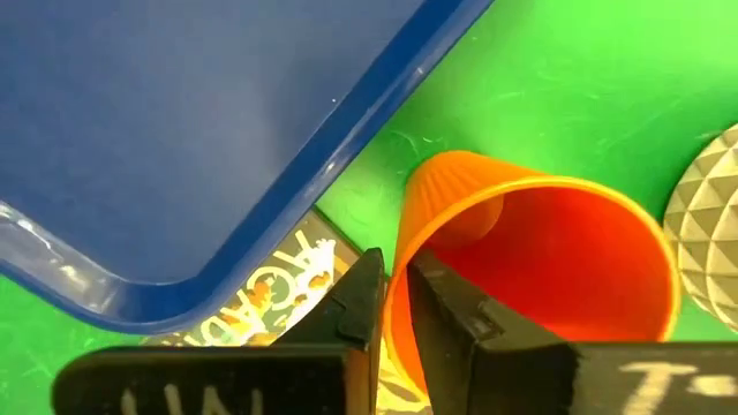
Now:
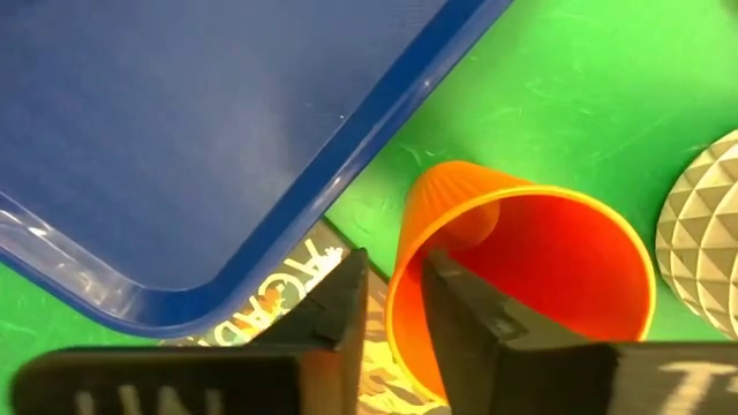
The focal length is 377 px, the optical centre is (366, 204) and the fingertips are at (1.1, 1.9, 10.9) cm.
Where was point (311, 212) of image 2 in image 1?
[302, 201]
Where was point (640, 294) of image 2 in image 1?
[661, 291]
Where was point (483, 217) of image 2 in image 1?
[488, 210]
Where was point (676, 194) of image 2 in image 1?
[685, 184]
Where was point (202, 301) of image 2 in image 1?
[187, 295]
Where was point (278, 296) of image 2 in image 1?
[268, 290]
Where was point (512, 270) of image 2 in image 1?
[519, 267]
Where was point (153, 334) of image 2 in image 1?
[137, 330]
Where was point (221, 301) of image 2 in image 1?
[207, 295]
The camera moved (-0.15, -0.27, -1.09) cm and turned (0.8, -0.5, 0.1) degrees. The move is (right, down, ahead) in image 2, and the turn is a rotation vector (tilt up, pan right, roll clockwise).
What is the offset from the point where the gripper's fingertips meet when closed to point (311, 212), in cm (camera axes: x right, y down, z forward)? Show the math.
Match in image 1: (302, 201)
Lens distortion: small
Corrected for the turn = (302, 201) rotated by (-0.8, 0.5, -0.1) degrees = (305, 206)
Disparity in x = 305 - 311 = -6 px, too small to triangulate
Depth by eye ≈ 19.6 cm
Right of the camera = (x - centre x) * depth / focal length = (311 - 366) * 19.6 / 377 = -2.9 cm
Down from the camera = (y - centre y) * depth / focal length = (212 - 204) * 19.6 / 377 = 0.4 cm
From the fingertips = (right, down, depth) - fingertips = (-2.9, 0.4, 19.6) - (1.1, 1.9, 10.9) = (-4.0, -1.5, 8.7) cm
Between the fingers? no
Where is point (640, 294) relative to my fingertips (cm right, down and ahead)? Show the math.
Match in image 1: (661, 291)
Lens distortion: small
Corrected for the turn = (661, 291) rotated by (-0.8, 0.5, -0.1) degrees = (667, 297)
Disparity in x = 667 - 640 = 27 px
Pixels from centre = 667 - 366 = 301 px
Depth = (focal length * move right - pixels from centre * move ahead) / disparity = (377 * (-0.15) - 301 * (-1.09)) / 27 = (-56.55 - (-328.09)) / 27 = 271.54 / 27 = 10.1 cm
Right of the camera = (x - centre x) * depth / focal length = (640 - 366) * 10.1 / 377 = 7.3 cm
Down from the camera = (y - centre y) * depth / focal length = (294 - 204) * 10.1 / 377 = 2.4 cm
From the fingertips = (right, down, depth) - fingertips = (7.3, 2.4, 10.1) - (1.1, 1.9, 10.9) = (6.2, 0.5, -0.8) cm
Between the fingers? no
